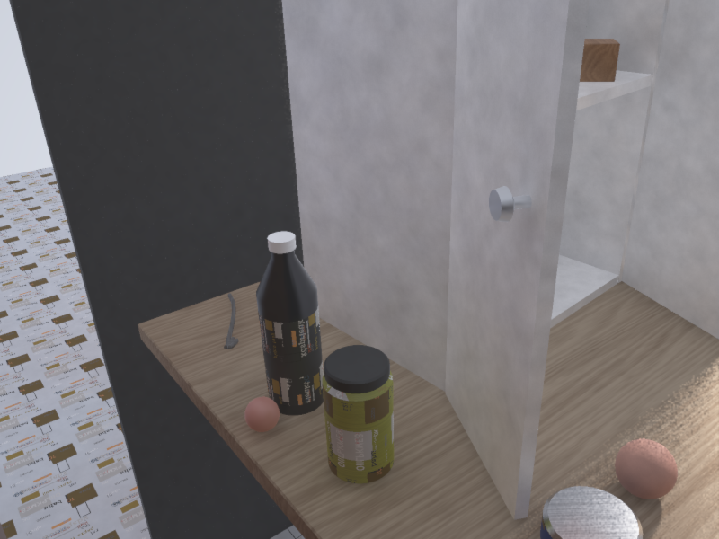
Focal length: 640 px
**Question:** Along the viewing direction, how far away is the bottle at (290,330)?
(1) 100.6 cm (2) 35.5 cm (3) 71.1 cm (4) 50.3 cm
**Answer:** (3)

**Question:** Of the spot at pixel (351,418) and the spot at pixel (292,44), which has the smaller depth?
(1) the spot at pixel (351,418) (2) the spot at pixel (292,44)
**Answer:** (1)

**Question:** What distance is the ball at (646,469) from the camera at?
(1) 60.7 cm (2) 104.0 cm (3) 35.5 cm
**Answer:** (1)

**Question:** Pick the farther one: the spot at pixel (448,193) or the spot at pixel (638,198).
(1) the spot at pixel (448,193) (2) the spot at pixel (638,198)
**Answer:** (2)

**Question:** Is the spot at pixel (356,202) less than 50 cm out from the lens?
(1) Yes (2) No
**Answer:** (2)

**Question:** Along the viewing direction, how far away is the spot at pixel (506,476)?
(1) 127.3 cm (2) 30.1 cm (3) 261.8 cm (4) 61.9 cm
**Answer:** (4)

**Question:** what is distance of the spot at pixel (381,473) to the camera
(1) 95.2 cm (2) 46.0 cm (3) 66.1 cm (4) 31.9 cm
**Answer:** (3)

**Question:** Estimate the real-world distance between the ball at (646,469) and the bottle at (290,330).
(1) 16.6 cm (2) 38.4 cm (3) 10.9 cm (4) 25.3 cm
**Answer:** (2)

